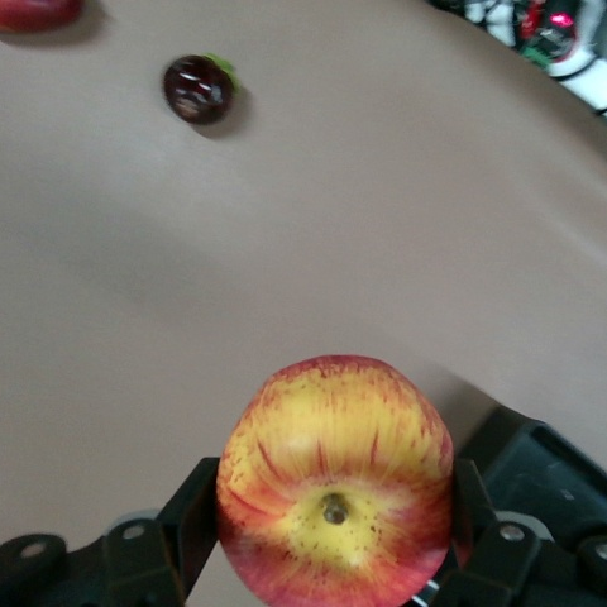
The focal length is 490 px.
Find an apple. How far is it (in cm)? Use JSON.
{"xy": [335, 473], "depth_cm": 12.7}
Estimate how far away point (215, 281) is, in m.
0.48
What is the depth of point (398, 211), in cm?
48.9
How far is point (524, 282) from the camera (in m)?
0.50
